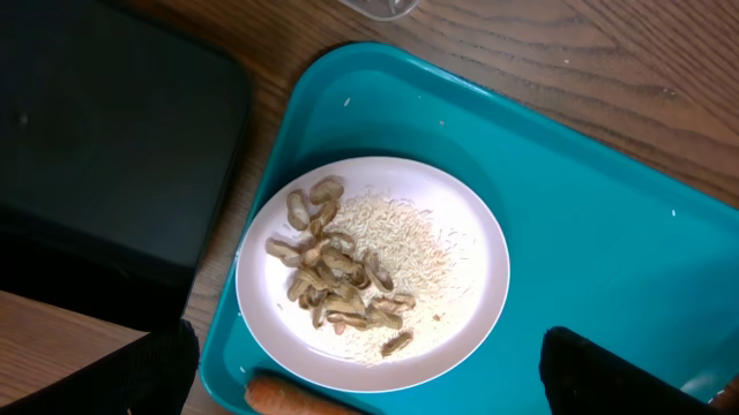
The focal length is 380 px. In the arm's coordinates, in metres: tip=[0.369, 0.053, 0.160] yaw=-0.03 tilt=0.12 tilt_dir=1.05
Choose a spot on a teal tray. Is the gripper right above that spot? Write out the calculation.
Teal tray: pixel (621, 238)
Spot straight below the gripper: (356, 176)
Error right in the picture: about 0.196 m
Error up in the picture: about -0.047 m
Picture right, in the arm's axes = (cos(yaw), sin(yaw)) = (cos(-0.03), sin(-0.03)) = (1.000, -0.030)
Picture up, in the arm's axes = (-sin(yaw), cos(yaw)) = (0.030, 1.000)
Move = error right * picture right + error up * picture up = 0.196 * (1.000, -0.030) + (-0.047) * (0.030, 1.000) = (0.195, -0.053) m
New position = tip + move = (0.369, 0.053) + (0.195, -0.053) = (0.564, 0.000) m
Length of the move = sqrt(0.195^2 + (-0.053)^2) = 0.202 m
Lined up (within 0.02 m)? 0.202 >= 0.02, so no
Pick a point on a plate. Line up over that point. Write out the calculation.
Plate: pixel (401, 179)
Spot straight below the gripper: (356, 176)
Error right in the picture: about 0.029 m
Error up in the picture: about -0.001 m
Picture right, in the arm's axes = (cos(yaw), sin(yaw)) = (cos(-0.03), sin(-0.03)) = (1.000, -0.030)
Picture up, in the arm's axes = (-sin(yaw), cos(yaw)) = (0.030, 1.000)
Move = error right * picture right + error up * picture up = 0.029 * (1.000, -0.030) + (-0.001) * (0.030, 1.000) = (0.029, -0.002) m
New position = tip + move = (0.369, 0.053) + (0.029, -0.002) = (0.398, 0.051) m
Length of the move = sqrt(0.029^2 + (-0.002)^2) = 0.029 m
Lined up to begin with (within 0.02 m)? 0.029 >= 0.02, so no
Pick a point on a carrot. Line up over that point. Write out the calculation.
Carrot: pixel (275, 397)
Spot straight below the gripper: (356, 176)
Error right in the picture: about -0.064 m
Error up in the picture: about -0.177 m
Picture right, in the arm's axes = (cos(yaw), sin(yaw)) = (cos(-0.03), sin(-0.03)) = (1.000, -0.030)
Picture up, in the arm's axes = (-sin(yaw), cos(yaw)) = (0.030, 1.000)
Move = error right * picture right + error up * picture up = -0.064 * (1.000, -0.030) + (-0.177) * (0.030, 1.000) = (-0.069, -0.175) m
New position = tip + move = (0.369, 0.053) + (-0.069, -0.175) = (0.300, -0.122) m
Length of the move = sqrt((-0.069)^2 + (-0.175)^2) = 0.188 m
Lined up to begin with (within 0.02 m)? 0.188 >= 0.02, so no
